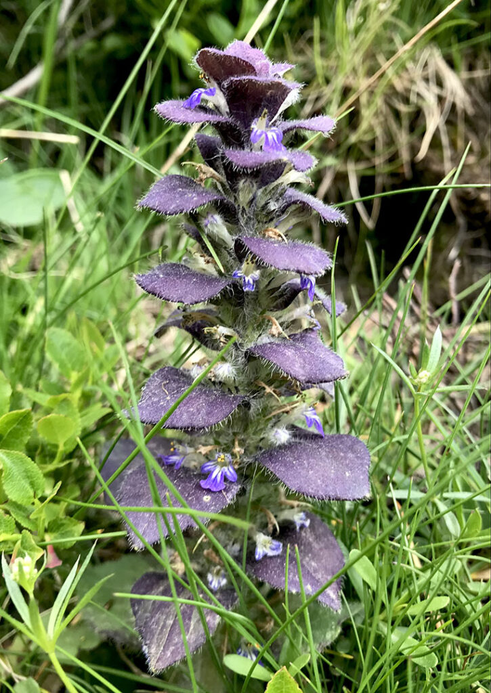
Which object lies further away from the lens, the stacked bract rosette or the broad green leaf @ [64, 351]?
the broad green leaf

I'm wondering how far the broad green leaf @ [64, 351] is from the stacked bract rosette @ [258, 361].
0.070 m

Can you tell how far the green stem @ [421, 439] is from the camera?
0.206 m

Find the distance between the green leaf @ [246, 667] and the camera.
0.185 m

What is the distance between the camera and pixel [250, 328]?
0.212 m

